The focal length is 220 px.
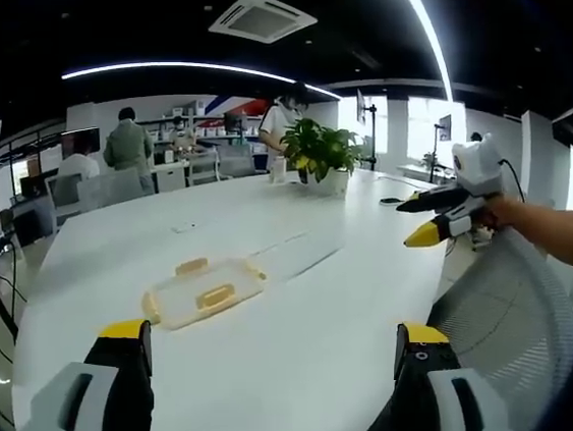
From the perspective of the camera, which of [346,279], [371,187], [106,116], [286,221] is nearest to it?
[346,279]

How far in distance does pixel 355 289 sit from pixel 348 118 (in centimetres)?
659.2

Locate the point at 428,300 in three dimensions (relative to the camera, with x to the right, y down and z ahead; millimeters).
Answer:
(247, 141, 290)

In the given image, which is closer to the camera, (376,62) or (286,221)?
(286,221)

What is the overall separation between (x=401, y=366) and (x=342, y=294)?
0.267 meters

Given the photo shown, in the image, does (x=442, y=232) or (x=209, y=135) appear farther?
(x=209, y=135)

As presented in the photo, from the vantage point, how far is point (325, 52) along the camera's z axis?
3588 millimetres

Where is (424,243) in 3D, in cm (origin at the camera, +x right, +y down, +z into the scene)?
(17.8, 3.3, 23.4)

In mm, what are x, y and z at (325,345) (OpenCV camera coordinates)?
(49, 159, 227)

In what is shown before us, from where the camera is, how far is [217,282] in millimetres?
337

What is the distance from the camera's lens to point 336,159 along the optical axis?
869 mm

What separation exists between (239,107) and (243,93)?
2.201ft

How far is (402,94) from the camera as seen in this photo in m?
4.462

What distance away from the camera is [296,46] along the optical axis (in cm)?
338.5

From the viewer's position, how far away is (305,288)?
0.341 m

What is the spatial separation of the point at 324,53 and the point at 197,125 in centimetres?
371.8

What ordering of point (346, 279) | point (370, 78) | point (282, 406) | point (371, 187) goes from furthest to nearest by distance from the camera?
point (370, 78) > point (371, 187) > point (346, 279) > point (282, 406)

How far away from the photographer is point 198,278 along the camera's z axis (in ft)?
1.127

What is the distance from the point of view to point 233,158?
8.893 ft

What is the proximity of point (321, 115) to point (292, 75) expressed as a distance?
6.115 feet

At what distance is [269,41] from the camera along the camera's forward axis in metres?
2.654

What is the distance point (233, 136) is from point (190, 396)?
5.015 m

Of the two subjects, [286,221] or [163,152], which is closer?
[286,221]
